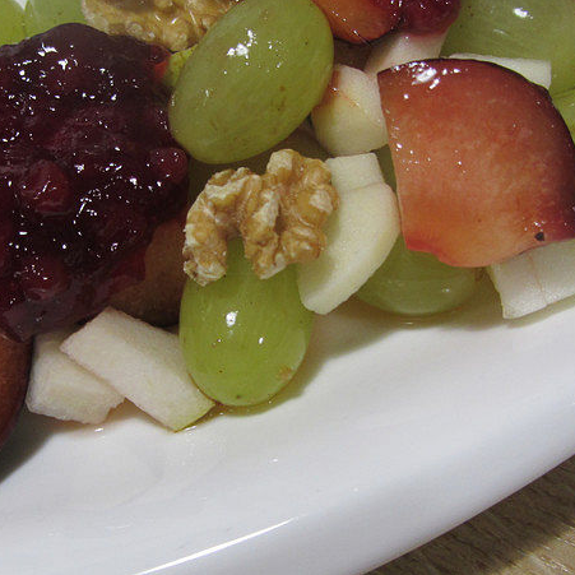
The distance from the white pear chunk located at <351, 235> to the plum wedge located at <478, 161> is 0.7 inches.
The distance between the lens and the plum wedge located at <478, 161> is 5.2 inches.
Measured from the camera, the white pear chunk located at <351, 235> is 5.4 inches away.
A string stretched from the spot at <3, 562> to the spot at <106, 555> would measure 0.5 inches.
Judging by eye, the spot at <3, 562> is 4.7 inches from the camera.
